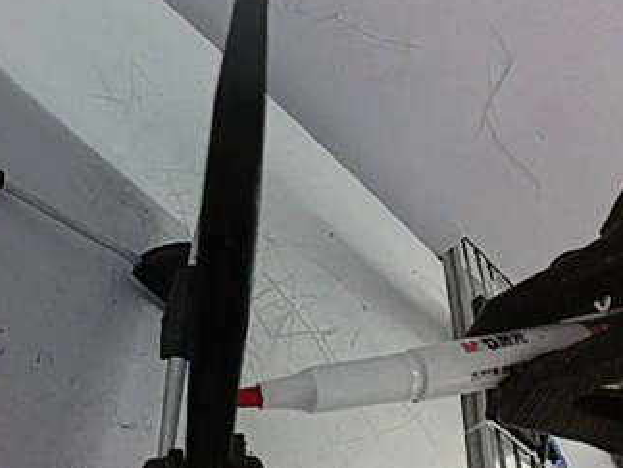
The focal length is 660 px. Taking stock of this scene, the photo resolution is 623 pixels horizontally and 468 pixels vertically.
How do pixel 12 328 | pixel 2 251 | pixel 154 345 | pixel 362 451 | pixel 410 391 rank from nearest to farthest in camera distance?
pixel 410 391
pixel 12 328
pixel 2 251
pixel 154 345
pixel 362 451

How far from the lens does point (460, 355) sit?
0.387ft

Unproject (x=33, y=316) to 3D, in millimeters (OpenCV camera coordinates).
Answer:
(-126, 41, 281)

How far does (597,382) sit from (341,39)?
2.019 feet

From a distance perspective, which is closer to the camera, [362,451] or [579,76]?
[362,451]

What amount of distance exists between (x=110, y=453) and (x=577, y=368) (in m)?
0.214

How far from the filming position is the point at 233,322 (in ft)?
0.225

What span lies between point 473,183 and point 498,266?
117mm

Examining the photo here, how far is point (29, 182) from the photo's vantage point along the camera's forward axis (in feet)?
1.093

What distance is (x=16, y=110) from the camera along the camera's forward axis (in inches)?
14.22

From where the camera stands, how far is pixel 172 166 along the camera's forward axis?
458 millimetres

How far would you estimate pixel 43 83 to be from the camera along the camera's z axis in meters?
0.397

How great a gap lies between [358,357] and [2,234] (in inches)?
10.99

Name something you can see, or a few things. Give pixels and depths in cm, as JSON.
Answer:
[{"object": "marker", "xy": [418, 374], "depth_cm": 11.3}]

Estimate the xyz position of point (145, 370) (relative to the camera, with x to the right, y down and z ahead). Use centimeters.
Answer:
(-8.1, 7.0, 31.7)

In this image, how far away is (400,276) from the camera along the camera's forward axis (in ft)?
2.131

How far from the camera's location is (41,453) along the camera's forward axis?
241 mm

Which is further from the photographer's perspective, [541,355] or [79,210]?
[79,210]
